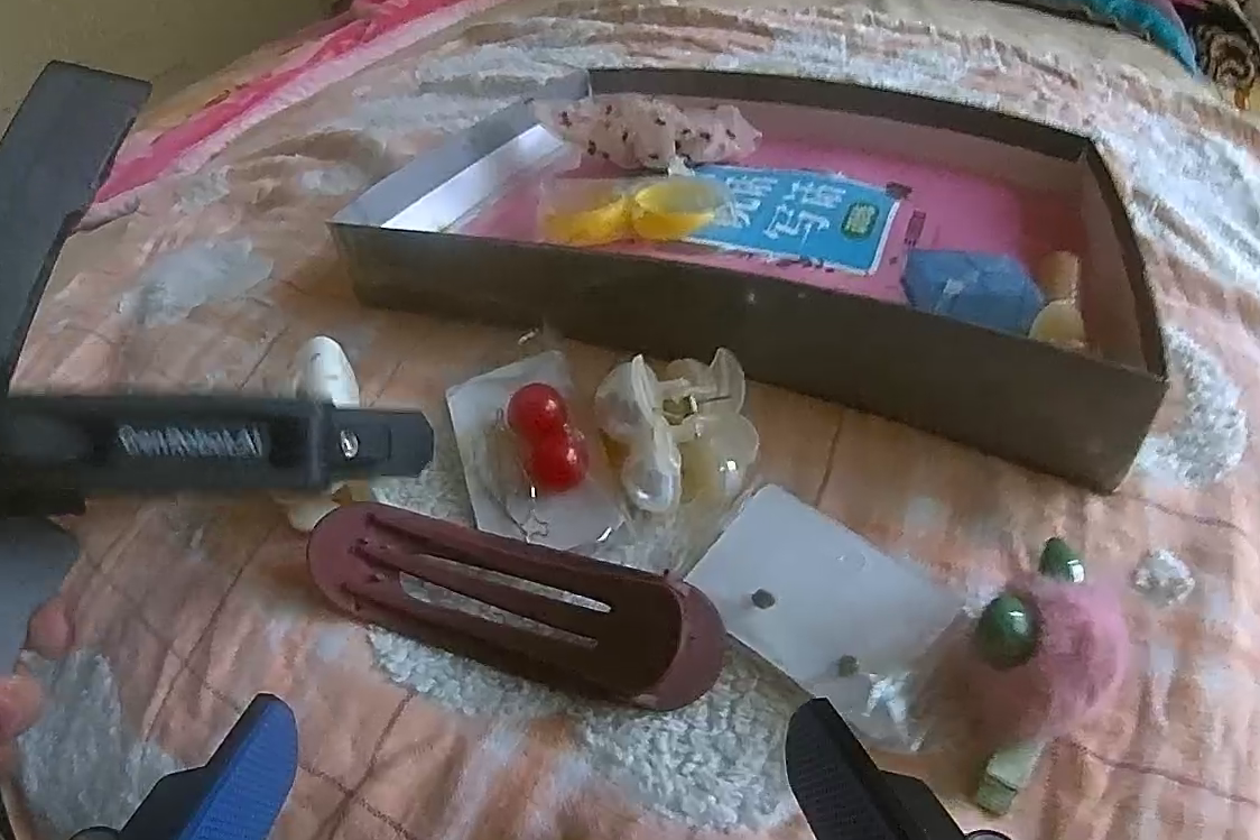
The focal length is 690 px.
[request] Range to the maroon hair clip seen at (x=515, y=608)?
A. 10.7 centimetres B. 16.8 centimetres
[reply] B
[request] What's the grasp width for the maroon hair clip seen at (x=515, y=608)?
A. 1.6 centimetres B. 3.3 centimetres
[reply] B
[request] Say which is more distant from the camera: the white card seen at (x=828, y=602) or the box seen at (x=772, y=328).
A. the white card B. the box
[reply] B
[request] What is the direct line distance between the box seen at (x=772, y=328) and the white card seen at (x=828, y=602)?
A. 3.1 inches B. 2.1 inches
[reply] A
